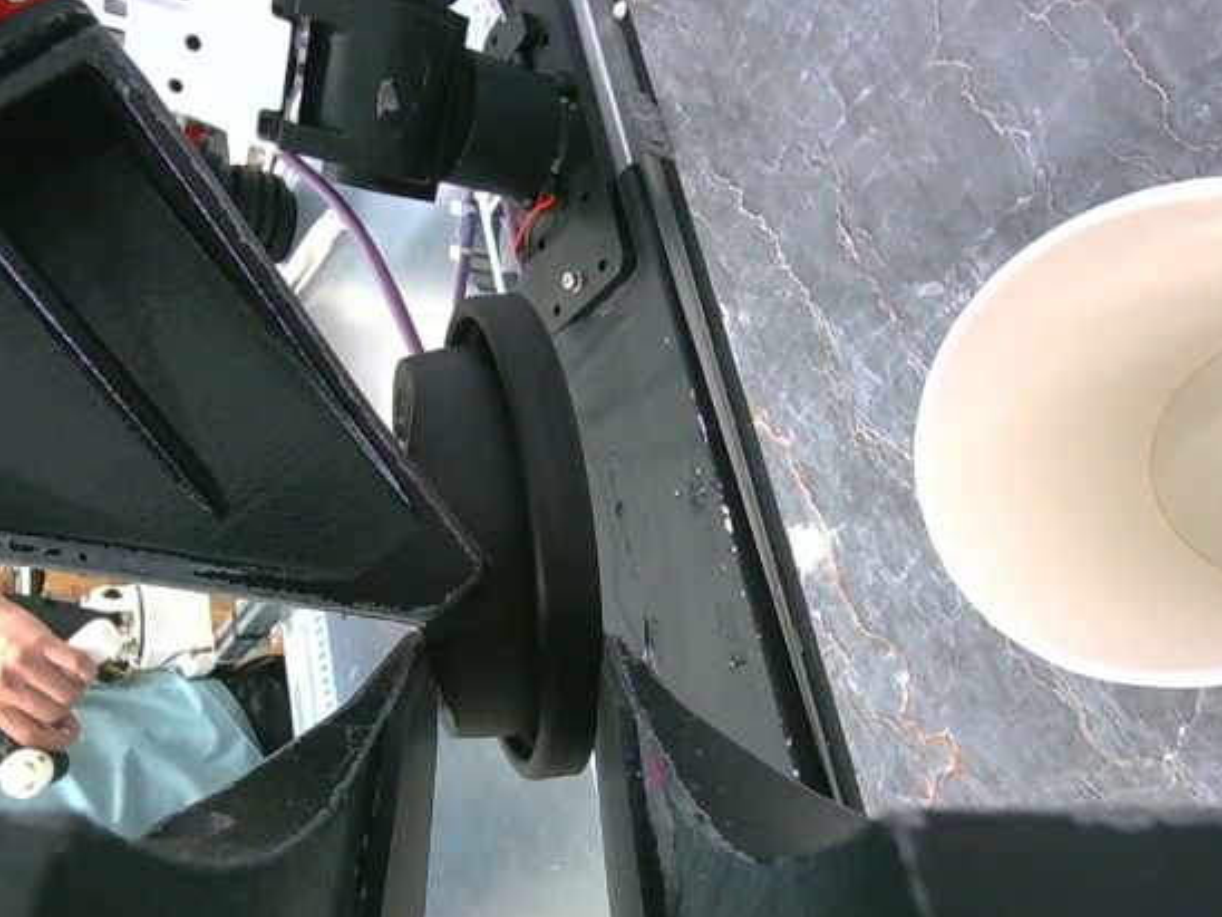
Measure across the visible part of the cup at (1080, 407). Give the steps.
Real size ≈ 8.5 cm
Opposite edges: (1080, 217), (1080, 672)
Size in the image = 672 − 217 = 455 px
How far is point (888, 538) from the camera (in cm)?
30.0
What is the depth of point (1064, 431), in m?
0.20
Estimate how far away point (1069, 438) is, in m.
0.21
